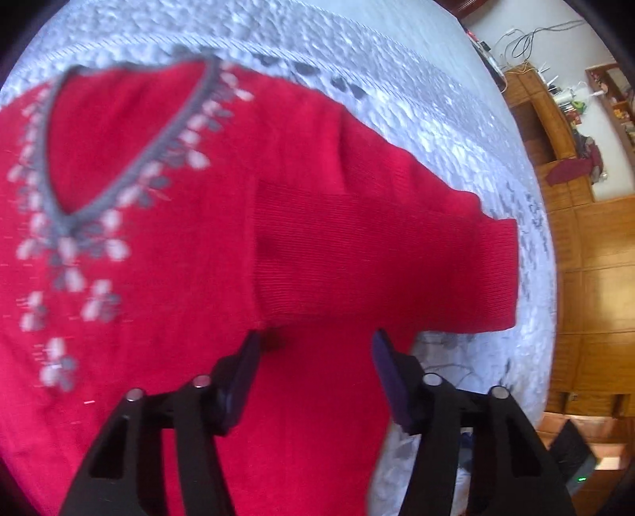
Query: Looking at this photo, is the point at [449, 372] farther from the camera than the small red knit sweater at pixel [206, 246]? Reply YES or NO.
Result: YES
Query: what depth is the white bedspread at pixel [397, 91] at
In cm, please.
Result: roughly 23.3 cm
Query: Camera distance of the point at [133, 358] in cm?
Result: roughly 10.4 cm
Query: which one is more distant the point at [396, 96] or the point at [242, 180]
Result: the point at [396, 96]
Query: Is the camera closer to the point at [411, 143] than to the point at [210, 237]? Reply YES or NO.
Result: NO
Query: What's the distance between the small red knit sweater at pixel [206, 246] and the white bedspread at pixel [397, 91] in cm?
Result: roughly 28.5 cm
